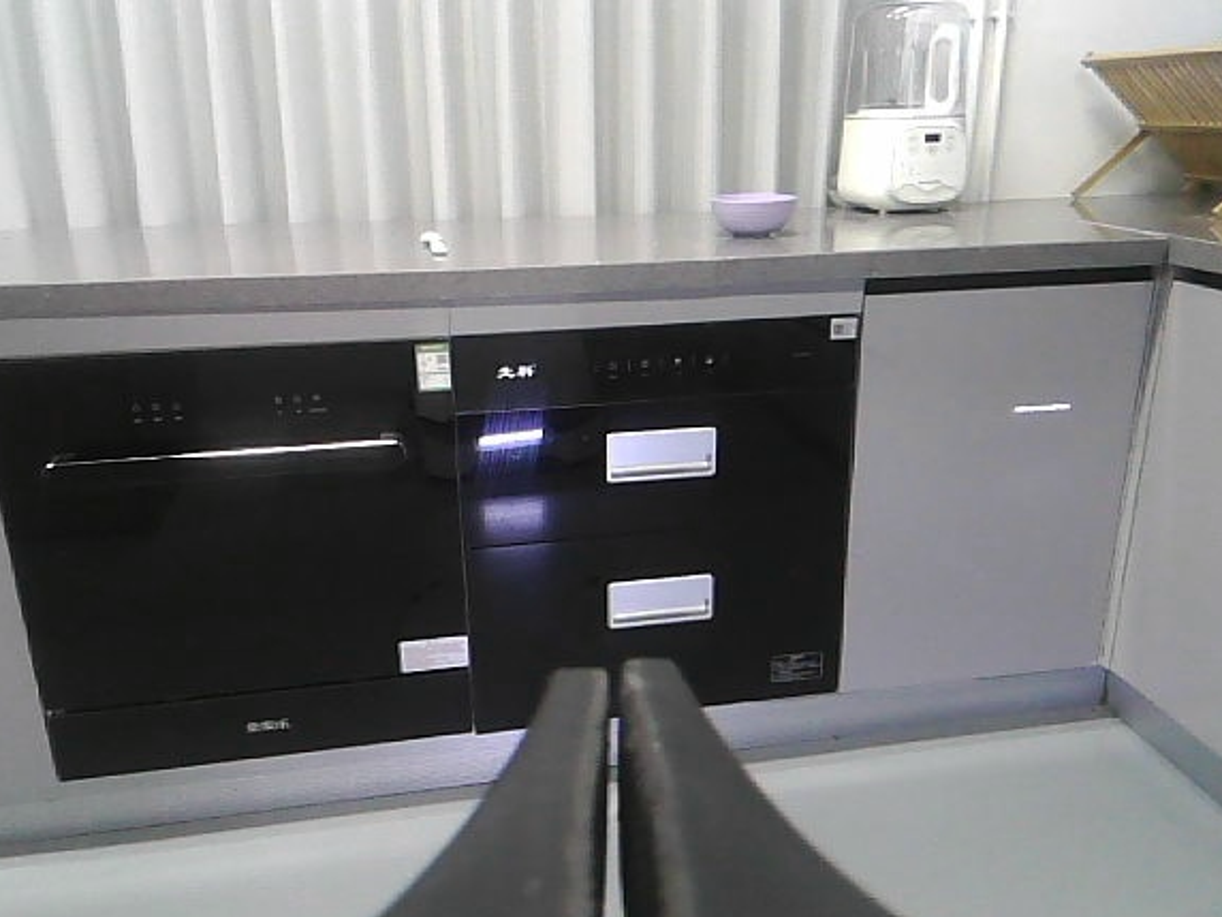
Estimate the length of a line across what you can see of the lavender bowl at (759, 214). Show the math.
Physical size ≈ 11.9 cm
Opposite edges: (714, 214), (793, 214)
Apparent size = 793 - 714 = 79 px
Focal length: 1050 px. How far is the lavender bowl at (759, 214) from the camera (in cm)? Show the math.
Distance from the camera = focal length · physical size / apparent size = 1050 · 11.9 / 79 = 158.2 cm
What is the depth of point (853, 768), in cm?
169.0
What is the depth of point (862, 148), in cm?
190.3
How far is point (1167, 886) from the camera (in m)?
1.426
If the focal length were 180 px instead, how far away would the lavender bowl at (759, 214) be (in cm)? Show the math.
Distance from the camera = focal length · physical size / apparent size = 180 · 11.9 / 79 = 27.1 cm
